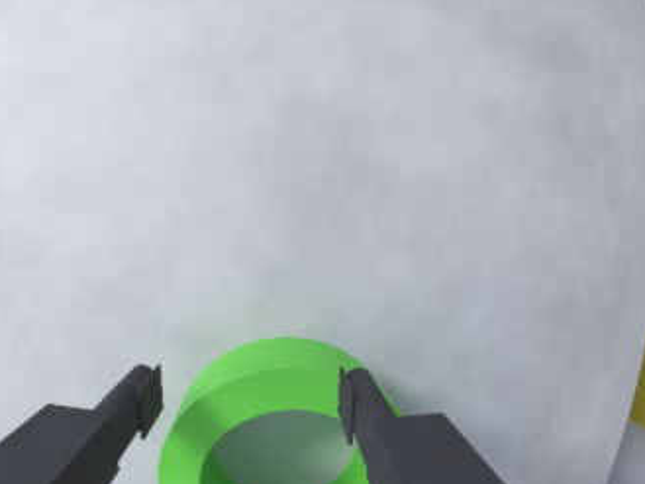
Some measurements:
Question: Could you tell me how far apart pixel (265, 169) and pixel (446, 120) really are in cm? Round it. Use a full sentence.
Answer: distance from pixel (265, 169) to pixel (446, 120) is roughly 10 cm

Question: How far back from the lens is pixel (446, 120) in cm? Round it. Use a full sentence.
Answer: The range from the camera to pixel (446, 120) is 22 cm.

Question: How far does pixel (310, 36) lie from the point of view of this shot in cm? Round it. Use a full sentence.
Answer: Pixel (310, 36) has a depth from the camera of 21 cm.

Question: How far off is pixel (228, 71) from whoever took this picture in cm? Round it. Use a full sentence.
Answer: The distance from the camera to pixel (228, 71) comes out to 21 cm.

